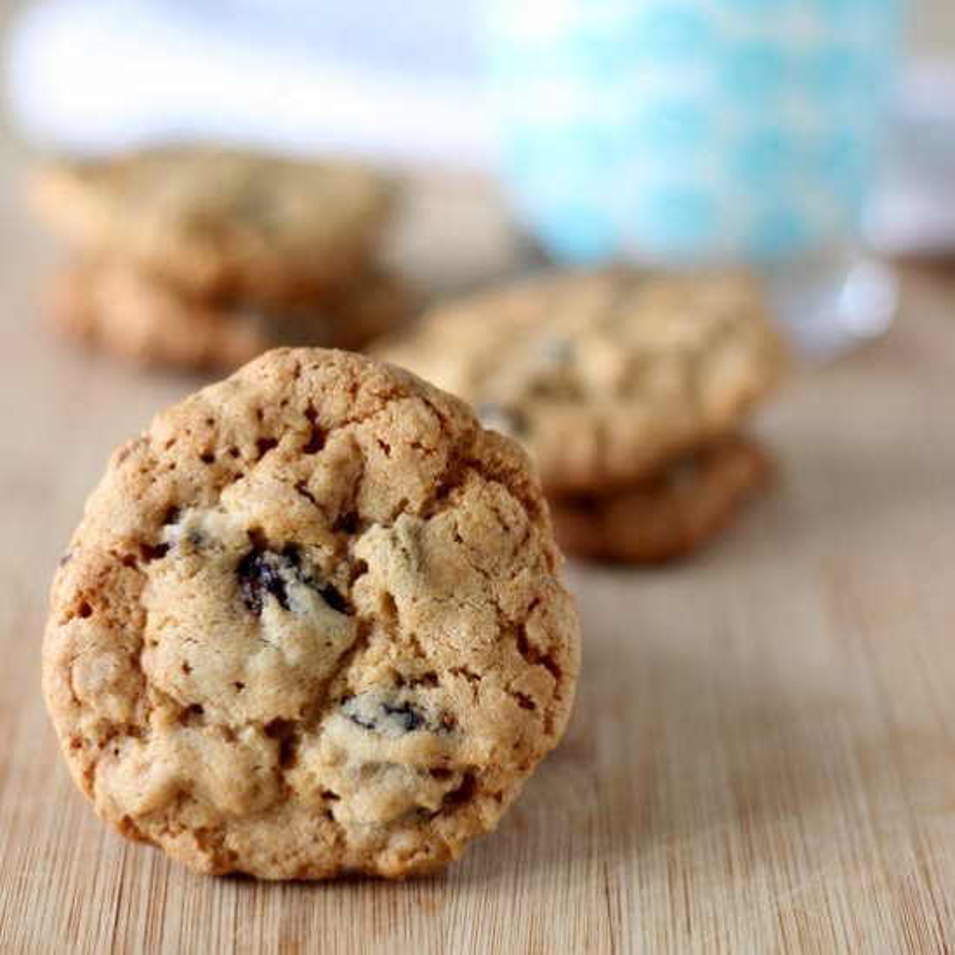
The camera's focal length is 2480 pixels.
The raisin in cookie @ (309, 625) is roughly 0.07 m across.
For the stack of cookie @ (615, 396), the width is 0.07 m.
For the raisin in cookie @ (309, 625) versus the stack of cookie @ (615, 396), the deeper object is the stack of cookie.
